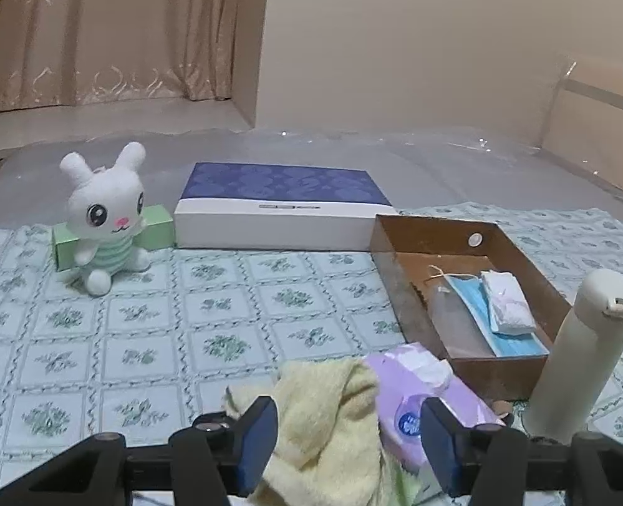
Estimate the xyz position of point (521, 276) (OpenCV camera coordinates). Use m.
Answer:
(0.313, 0.032, 0.646)

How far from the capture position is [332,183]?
2.834ft

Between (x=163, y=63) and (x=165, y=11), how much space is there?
0.25 m

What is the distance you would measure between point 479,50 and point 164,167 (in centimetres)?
123.2

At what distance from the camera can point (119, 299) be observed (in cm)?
57.3

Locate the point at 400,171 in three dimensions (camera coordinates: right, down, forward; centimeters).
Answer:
(22.3, -21.1, 116.5)

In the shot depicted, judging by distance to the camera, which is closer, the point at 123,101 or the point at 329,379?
the point at 329,379

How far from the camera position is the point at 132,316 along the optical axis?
545 millimetres

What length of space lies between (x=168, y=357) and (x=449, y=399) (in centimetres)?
29.7

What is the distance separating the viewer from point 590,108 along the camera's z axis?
1.55m

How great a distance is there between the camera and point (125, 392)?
0.43 metres

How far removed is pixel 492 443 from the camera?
87 millimetres

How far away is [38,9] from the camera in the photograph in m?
1.64

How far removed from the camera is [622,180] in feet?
4.64

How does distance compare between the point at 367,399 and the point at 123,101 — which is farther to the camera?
the point at 123,101

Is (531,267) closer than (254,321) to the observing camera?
No

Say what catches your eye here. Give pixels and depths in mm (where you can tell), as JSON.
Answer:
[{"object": "blue face mask", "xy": [478, 305], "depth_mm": 603}, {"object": "purple tissue pack", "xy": [413, 405]}, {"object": "brown cardboard tray", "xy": [512, 266], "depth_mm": 671}, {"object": "green box", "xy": [156, 229], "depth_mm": 683}, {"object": "white plush rabbit", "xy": [103, 216], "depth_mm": 543}, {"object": "blue-and-white flat box", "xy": [280, 204], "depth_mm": 741}]

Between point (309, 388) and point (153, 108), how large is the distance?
1.75 metres
